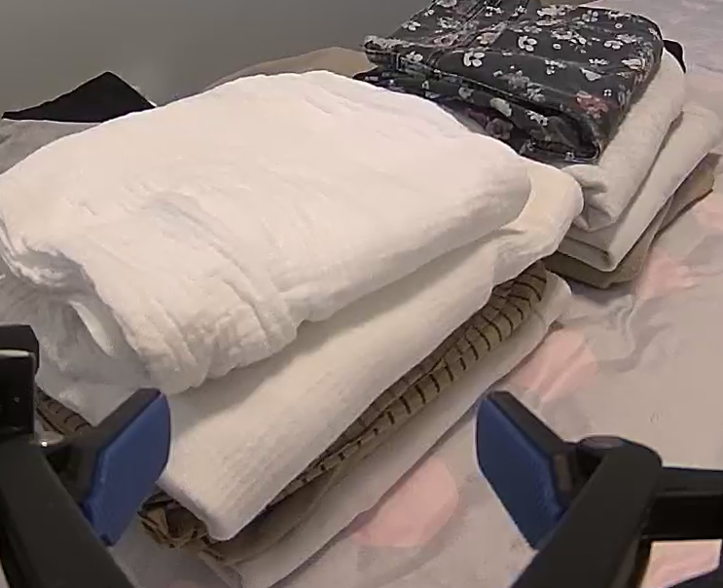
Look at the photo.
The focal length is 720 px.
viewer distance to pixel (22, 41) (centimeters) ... 140.6
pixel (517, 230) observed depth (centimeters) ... 42.4
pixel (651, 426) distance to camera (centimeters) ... 43.7
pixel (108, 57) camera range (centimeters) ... 156.0
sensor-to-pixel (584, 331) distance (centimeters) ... 52.1
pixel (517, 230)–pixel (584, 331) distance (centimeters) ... 13.7
